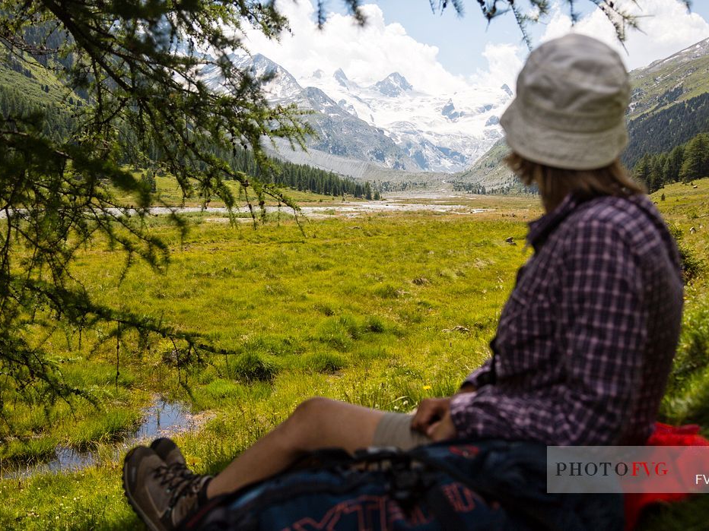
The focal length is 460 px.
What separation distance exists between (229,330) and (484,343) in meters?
6.22

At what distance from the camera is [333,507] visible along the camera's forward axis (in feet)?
5.50

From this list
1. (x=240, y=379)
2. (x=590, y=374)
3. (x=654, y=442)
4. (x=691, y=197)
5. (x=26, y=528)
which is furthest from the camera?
(x=691, y=197)

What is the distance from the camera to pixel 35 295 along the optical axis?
4231 mm

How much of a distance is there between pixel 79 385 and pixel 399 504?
798 cm

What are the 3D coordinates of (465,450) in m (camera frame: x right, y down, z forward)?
(0.44, 0.73, 1.80)

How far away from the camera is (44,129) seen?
11.0 ft

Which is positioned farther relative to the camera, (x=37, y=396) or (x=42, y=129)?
(x=37, y=396)

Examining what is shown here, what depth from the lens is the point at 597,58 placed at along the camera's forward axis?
1743 millimetres

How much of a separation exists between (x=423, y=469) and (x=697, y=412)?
177 cm

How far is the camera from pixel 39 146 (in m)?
2.98

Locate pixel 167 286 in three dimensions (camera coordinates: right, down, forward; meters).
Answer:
(-5.97, 0.68, 14.83)

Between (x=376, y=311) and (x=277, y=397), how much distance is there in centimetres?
585

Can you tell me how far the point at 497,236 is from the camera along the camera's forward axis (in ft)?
95.2

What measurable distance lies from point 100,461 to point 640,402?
6.11m

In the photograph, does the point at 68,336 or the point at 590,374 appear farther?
the point at 68,336

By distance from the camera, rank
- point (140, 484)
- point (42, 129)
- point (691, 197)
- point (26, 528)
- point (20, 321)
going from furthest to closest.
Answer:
point (691, 197)
point (20, 321)
point (26, 528)
point (42, 129)
point (140, 484)

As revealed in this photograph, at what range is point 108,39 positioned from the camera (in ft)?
13.2

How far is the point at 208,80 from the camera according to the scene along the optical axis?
4132 millimetres

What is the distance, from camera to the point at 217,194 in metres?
4.50

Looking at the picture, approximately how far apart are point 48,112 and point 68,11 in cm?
82

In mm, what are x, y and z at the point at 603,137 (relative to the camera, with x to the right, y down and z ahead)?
(982, -503, 1780)

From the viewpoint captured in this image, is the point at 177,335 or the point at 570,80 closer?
the point at 570,80
